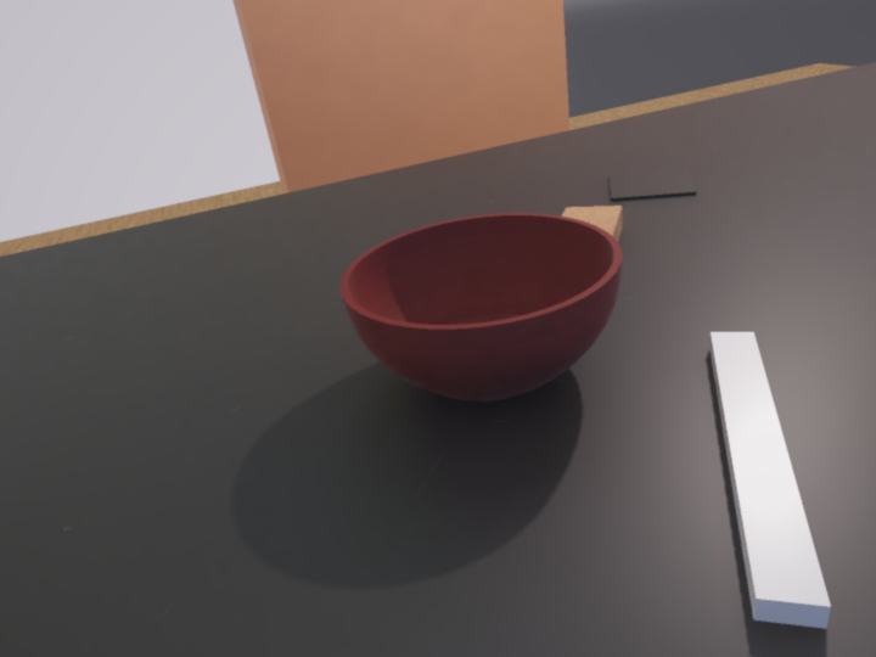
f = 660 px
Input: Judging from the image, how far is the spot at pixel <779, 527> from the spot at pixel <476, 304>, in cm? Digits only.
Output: 15
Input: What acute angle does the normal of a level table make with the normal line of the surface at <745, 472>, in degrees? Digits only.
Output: 0
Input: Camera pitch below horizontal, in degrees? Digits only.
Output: 28
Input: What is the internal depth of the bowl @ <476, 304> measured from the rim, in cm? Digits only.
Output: 4
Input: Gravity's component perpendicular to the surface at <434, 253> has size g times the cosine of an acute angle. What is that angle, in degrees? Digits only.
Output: 78
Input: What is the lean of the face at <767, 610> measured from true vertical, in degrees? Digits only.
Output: 0
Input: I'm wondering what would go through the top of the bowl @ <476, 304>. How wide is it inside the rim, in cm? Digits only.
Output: 10
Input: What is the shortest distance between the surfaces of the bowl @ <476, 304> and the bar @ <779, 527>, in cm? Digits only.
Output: 4
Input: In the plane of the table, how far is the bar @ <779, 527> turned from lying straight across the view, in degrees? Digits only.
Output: 75
